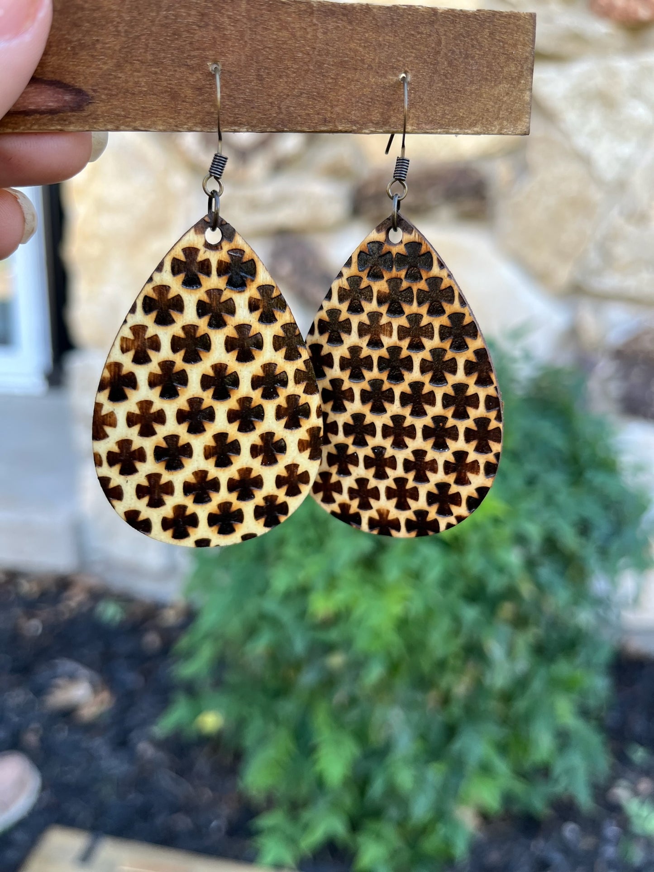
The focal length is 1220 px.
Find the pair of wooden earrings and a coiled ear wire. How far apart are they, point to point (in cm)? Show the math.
Pair of wooden earrings: at (291, 402), depth ~ 19.3 cm
Coiled ear wire: at (400, 159), depth ~ 19.0 cm
Difference in the image plane ~ 4.1 cm
Depth difference = 19.3 - 19.0 = 0.3 cm
Straight-line distance = sqrt(difference in the image plane**2 + depth difference**2) = sqrt(4.1**2 + 0.3**2) = 4.1 cm
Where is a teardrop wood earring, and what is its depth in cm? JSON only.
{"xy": [207, 395], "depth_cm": 19.2}
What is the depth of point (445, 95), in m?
0.187
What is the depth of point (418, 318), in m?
0.196
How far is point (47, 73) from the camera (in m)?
0.180
